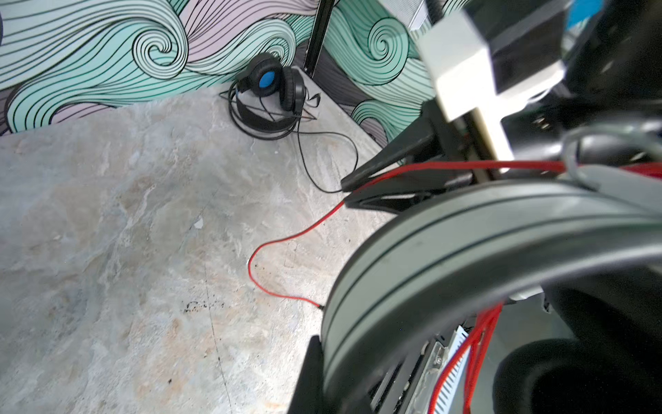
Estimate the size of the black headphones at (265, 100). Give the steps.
Real size ≈ 18.6 cm
Edges: (249, 127), (287, 66)
Size in pixels = √((287 − 249)² + (127 − 66)²) = 72 px
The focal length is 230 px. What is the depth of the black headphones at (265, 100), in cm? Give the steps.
Depth = focal length × real size ÷ size in pixels = 230 × 18.6 ÷ 72 = 59.4 cm
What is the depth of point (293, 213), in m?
0.519
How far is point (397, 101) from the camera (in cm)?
72.6
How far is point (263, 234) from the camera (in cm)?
47.1
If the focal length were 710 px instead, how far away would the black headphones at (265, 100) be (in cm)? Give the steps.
Depth = focal length × real size ÷ size in pixels = 710 × 18.6 ÷ 72 = 183.4 cm
